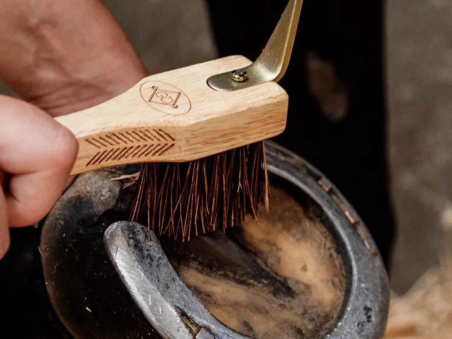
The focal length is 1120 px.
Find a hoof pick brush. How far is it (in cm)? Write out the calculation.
Position in the image: (193, 136)
Opposite edges: (74, 174), (301, 1)
Apparent span = √((301 - 74)² + (174 - 1)²) = 285 px
True span ≈ 11.9 cm
Distance from the camera = focal length · true span / apparent span = 1120 · 11.9 / 285 = 46.8 cm
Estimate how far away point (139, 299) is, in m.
0.442
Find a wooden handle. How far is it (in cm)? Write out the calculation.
Position in the image: (176, 118)
Opposite edges: (76, 136), (285, 98)
Apparent span = √((285 - 76)² + (136 - 98)²) = 212 px
True span ≈ 8.6 cm
Distance from the camera = focal length · true span / apparent span = 1120 · 8.6 / 212 = 45.4 cm
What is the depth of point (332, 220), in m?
0.508
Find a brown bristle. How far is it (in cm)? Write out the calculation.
Position in the image: (201, 193)
Opposite edges: (131, 212), (267, 174)
Apparent span = √((267 - 131)² + (212 - 174)²) = 141 px
True span ≈ 6.2 cm
Distance from the camera = focal length · true span / apparent span = 1120 · 6.2 / 141 = 49.2 cm
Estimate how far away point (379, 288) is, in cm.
49.2
